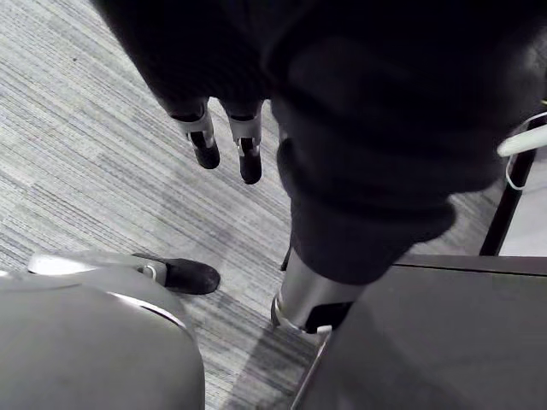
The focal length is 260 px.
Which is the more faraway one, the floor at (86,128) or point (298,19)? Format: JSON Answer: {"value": "floor at (86,128)"}
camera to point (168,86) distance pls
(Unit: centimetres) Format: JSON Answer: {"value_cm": 9}
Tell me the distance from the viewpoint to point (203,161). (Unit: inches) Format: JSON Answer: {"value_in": 8}
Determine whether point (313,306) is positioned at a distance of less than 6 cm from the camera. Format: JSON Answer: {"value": false}
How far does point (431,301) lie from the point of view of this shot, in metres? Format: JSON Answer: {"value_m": 0.27}
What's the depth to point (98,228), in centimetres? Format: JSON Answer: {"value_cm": 52}
